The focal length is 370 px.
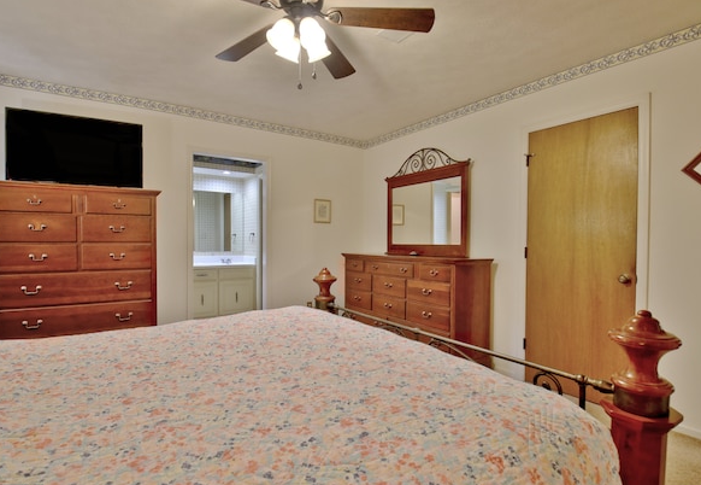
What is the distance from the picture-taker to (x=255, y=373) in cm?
113

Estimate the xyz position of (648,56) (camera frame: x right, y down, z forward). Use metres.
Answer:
(1.93, -1.20, 2.38)

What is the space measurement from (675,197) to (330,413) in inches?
101

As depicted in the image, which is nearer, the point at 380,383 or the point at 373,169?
the point at 380,383

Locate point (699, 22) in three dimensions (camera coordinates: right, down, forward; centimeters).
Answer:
(202, -128, 214)

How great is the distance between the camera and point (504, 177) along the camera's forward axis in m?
3.21

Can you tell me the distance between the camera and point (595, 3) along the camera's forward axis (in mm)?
1965

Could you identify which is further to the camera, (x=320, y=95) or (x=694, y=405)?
(x=320, y=95)

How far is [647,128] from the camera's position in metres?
2.37

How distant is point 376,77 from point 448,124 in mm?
1145

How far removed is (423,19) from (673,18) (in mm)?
1614

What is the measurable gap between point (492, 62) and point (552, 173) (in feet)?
3.16

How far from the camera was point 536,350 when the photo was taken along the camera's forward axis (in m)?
2.94

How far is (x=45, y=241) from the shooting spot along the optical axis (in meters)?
2.56

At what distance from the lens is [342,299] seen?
183 inches

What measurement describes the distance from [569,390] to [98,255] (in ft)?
12.1

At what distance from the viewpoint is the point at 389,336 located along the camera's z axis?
1.57 m

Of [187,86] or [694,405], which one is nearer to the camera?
[694,405]

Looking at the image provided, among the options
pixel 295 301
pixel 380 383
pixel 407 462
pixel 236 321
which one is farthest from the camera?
pixel 295 301

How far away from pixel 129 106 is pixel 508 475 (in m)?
3.92

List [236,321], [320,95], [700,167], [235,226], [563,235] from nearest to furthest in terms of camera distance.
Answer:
[236,321] < [700,167] < [563,235] < [320,95] < [235,226]

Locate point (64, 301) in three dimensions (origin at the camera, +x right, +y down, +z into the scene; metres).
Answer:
(-2.05, 0.42, 2.61)

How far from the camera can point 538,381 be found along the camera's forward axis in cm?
296
